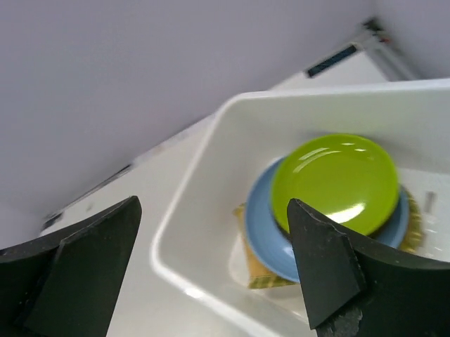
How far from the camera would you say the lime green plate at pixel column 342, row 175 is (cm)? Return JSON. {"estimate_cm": 33.1}
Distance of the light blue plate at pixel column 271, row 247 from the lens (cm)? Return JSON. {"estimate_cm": 35.2}
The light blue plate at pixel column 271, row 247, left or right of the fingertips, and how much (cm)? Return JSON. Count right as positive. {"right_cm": 6.4}
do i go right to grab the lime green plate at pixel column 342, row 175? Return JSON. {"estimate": true}
